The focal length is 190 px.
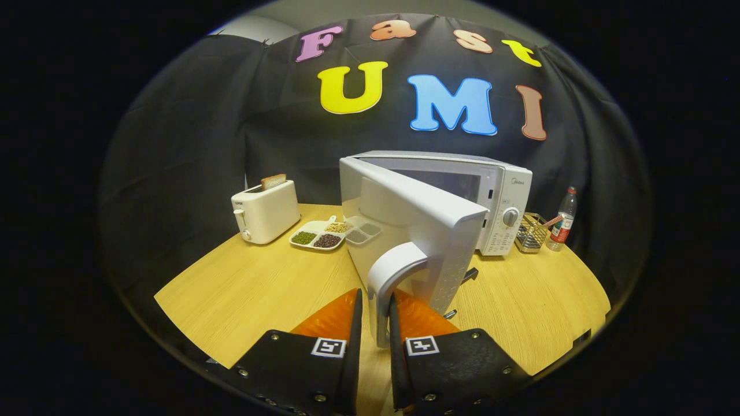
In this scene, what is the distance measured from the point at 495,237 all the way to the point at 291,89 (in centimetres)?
104.3

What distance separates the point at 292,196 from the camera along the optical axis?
583 millimetres

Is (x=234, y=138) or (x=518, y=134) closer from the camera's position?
(x=518, y=134)

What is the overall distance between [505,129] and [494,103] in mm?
130

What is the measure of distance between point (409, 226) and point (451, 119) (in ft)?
2.246

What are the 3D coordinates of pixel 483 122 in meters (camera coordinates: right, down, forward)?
(0.415, -0.409, 0.555)

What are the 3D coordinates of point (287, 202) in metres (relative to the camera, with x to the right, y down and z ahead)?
(-0.280, -0.048, 0.555)

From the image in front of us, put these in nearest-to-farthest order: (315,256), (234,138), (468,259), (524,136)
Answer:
(468,259)
(315,256)
(524,136)
(234,138)

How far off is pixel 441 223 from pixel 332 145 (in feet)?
2.468

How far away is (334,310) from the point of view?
0.338 ft

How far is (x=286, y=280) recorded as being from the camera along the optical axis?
34.6cm

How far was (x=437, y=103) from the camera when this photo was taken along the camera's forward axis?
58.1 cm

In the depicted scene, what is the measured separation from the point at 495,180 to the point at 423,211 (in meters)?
0.299

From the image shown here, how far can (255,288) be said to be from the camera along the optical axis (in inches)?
12.34

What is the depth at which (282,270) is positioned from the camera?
37.7 cm

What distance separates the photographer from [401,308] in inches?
4.19

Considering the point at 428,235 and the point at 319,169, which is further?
the point at 319,169

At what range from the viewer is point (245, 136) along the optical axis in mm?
728

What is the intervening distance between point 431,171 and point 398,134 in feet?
1.339

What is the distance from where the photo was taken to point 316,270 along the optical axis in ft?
1.255

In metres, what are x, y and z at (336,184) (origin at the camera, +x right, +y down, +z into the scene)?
(-0.171, -0.156, 0.804)

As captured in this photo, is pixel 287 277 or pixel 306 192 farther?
pixel 306 192

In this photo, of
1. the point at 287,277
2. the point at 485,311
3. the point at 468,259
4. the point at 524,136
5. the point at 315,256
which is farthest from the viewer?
the point at 524,136
